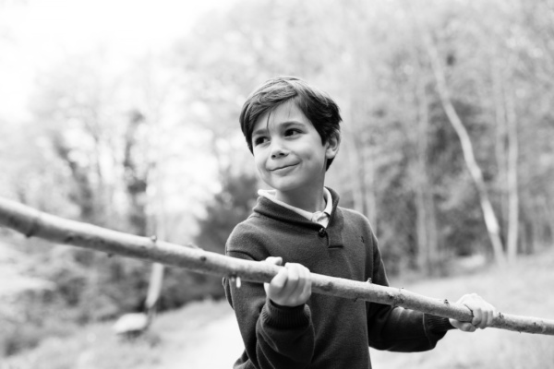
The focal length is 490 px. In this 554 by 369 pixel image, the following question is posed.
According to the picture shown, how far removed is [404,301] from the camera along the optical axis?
1523 mm

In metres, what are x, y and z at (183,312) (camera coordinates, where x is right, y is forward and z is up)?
(-3.03, 15.77, -4.13)

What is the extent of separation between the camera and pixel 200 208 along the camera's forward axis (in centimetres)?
2077

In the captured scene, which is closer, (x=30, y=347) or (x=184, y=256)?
(x=184, y=256)

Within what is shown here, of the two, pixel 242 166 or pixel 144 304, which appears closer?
pixel 144 304

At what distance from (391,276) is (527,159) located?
309 inches

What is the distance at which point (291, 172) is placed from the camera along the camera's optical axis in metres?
1.85

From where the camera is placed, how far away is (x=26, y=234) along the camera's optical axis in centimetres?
90

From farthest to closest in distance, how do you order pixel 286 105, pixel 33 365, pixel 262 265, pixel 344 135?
pixel 344 135 > pixel 33 365 > pixel 286 105 > pixel 262 265

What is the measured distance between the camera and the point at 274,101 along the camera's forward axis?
1.84m

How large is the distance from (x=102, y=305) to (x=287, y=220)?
58.5 ft

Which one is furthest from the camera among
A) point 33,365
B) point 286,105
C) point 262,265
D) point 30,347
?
point 30,347

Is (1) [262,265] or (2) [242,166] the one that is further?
(2) [242,166]

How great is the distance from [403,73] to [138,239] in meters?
19.0

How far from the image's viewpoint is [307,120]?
1891 millimetres

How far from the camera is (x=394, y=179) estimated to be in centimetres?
2075

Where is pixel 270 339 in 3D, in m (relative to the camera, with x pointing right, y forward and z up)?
(-0.02, 1.47, -0.47)

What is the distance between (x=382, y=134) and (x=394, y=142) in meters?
0.59

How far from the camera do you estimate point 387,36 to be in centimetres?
1747

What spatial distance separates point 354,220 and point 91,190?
20304mm

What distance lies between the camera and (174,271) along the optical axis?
19719 millimetres

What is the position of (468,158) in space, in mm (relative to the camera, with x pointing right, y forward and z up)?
(7161, 18234, 984)

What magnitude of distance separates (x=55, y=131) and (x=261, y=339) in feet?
69.4
